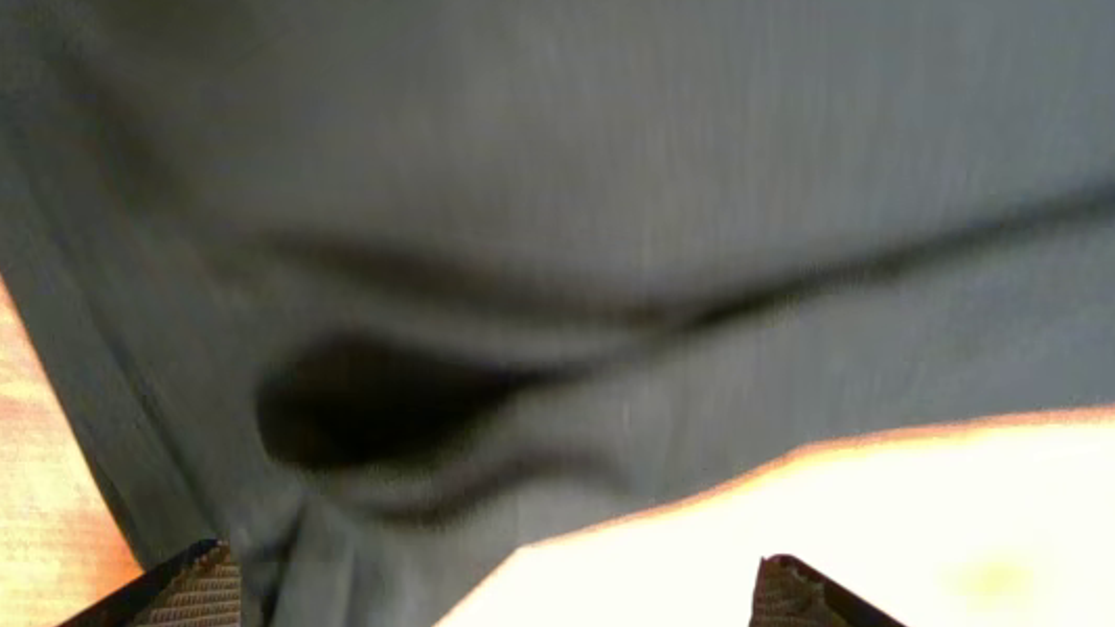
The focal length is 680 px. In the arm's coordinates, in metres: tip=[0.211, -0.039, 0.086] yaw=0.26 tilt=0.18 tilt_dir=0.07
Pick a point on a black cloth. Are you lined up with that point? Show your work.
Black cloth: at (486, 241)
Spot straight below the gripper: (433, 294)
Gap right in the image ≈ 0.014 m
Gap up in the image ≈ 0.014 m
Image right, in the arm's axes = (cos(yaw), sin(yaw)) = (cos(0.26), sin(0.26)) = (0.966, 0.257)
Image up, in the arm's axes = (-sin(yaw), cos(yaw)) = (-0.257, 0.966)
Move = gap right × image right + gap up × image up = 0.014 × (0.966, 0.257) + 0.014 × (-0.257, 0.966) = (0.010, 0.017) m
New position = tip + move = (0.211, -0.039) + (0.010, 0.017) = (0.221, -0.022) m
Distance to move = √(0.010² + 0.017²) = 0.01972 m
Lined up (within 0.02 m)? 0.01972 < 0.02, so yes
